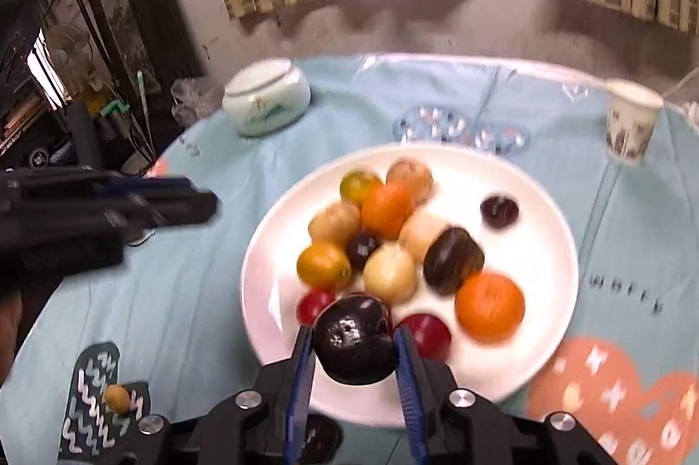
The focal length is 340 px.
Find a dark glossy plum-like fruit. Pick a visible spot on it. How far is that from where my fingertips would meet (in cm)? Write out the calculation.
Where the fingertips would meet: at (359, 343), depth ≈ 12.9 cm
Dark glossy plum-like fruit: at (453, 257), depth ≈ 21.4 cm
Forward = object depth − fingertip depth = 21.4 − 12.9 = 8.5 cm
Right of the fingertips ≈ 6.2 cm
Down from the fingertips ≈ -3.2 cm
Distance = √(forward² + right² + down²) = √(8.5² + 6.2² + (-3.2)²) = 11.0 cm
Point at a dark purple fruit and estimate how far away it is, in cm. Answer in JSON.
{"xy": [499, 210], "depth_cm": 25.0}
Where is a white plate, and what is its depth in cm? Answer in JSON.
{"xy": [536, 252], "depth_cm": 23.3}
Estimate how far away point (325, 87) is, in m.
0.501
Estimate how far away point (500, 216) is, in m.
0.250
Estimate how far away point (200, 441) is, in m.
0.062
